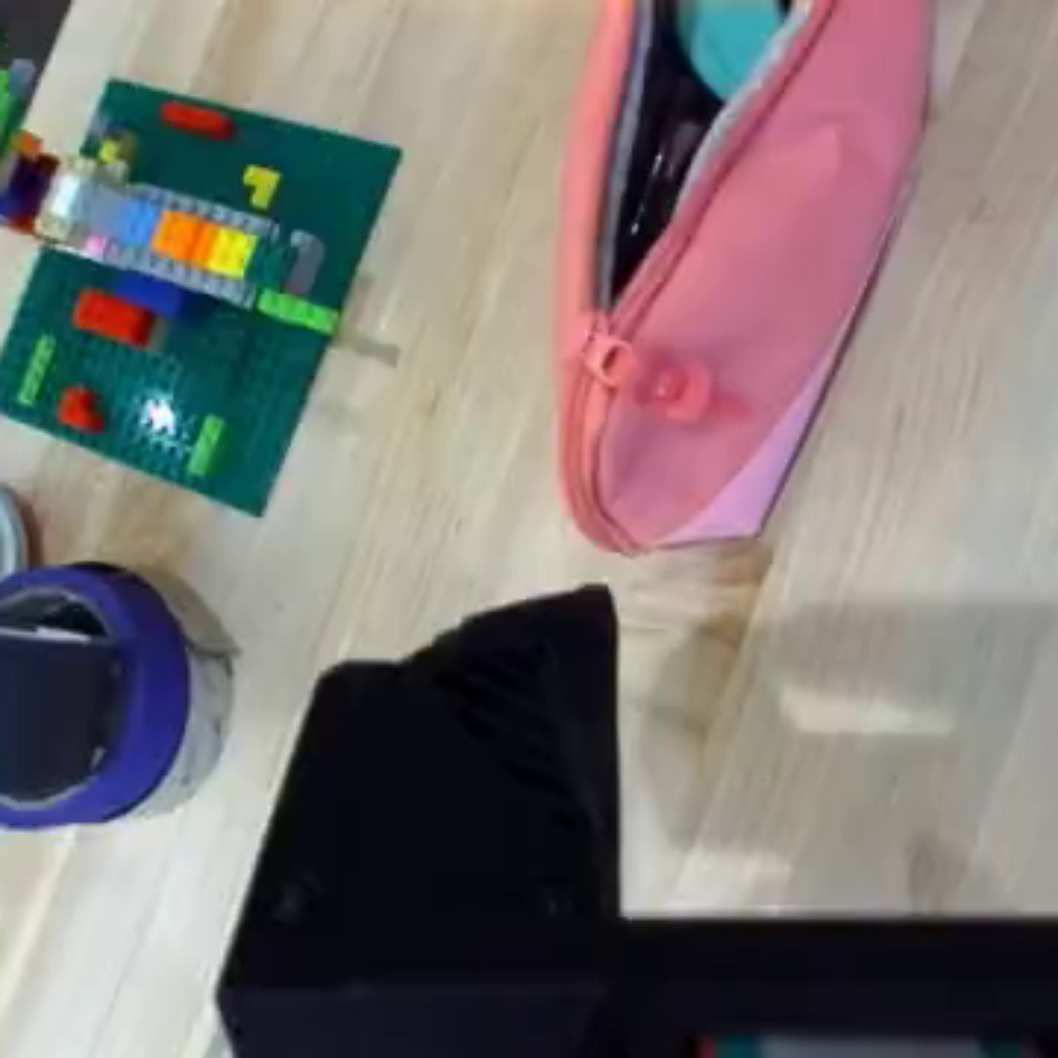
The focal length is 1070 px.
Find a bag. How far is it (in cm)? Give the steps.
Pixel: (733, 195)
Edge pixels: (714, 538), (752, 72)
Span in the image = √((752 - 714)² + (538 - 72)²) = 468 px
Actual span ≈ 14.2 cm
Distance = focal length · actual span / span in the image = 1070 · 14.2 / 468 = 32.5 cm
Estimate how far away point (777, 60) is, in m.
0.30
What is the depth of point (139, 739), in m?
0.38
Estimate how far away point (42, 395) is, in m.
0.47
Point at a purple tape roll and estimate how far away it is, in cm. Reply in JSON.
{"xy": [121, 601], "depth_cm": 38.9}
